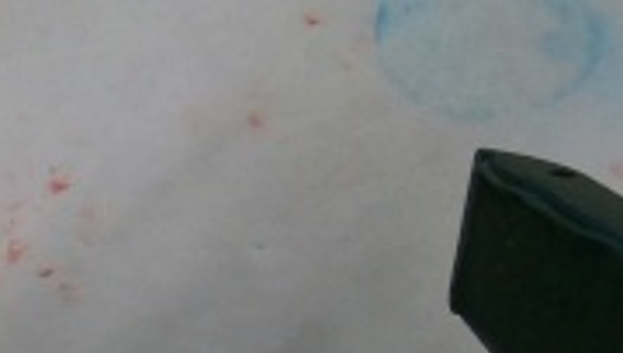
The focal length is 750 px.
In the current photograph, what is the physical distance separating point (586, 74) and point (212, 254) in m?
0.085

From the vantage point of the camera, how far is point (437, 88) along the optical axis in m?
0.170

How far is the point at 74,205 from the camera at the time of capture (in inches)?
6.28

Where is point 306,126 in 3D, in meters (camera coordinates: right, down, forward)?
(-0.002, -0.011, 0.167)

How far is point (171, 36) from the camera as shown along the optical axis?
0.182 metres

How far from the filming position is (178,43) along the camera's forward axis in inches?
7.11

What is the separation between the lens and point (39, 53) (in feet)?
0.597

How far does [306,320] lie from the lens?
145 millimetres

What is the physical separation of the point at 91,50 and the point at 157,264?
0.061m

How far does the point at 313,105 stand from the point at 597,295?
0.093 meters

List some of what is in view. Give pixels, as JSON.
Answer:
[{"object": "faint blue ring", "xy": [493, 25]}]

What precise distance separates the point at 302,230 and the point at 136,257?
0.035 meters

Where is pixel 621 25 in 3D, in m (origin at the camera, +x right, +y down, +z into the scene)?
(0.062, -0.031, 0.176)

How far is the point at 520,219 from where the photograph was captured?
0.098 metres

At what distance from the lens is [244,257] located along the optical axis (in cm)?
15.2

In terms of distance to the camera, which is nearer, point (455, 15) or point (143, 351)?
point (143, 351)

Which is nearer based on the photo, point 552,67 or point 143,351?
point 143,351
